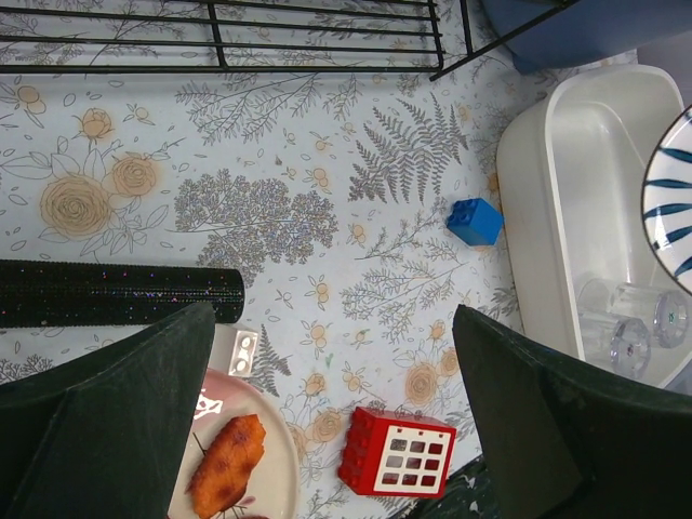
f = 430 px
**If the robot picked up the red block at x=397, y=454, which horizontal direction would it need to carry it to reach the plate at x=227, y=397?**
left

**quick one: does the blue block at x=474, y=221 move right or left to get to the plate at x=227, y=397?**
left

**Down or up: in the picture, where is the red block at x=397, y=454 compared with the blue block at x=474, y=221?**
down

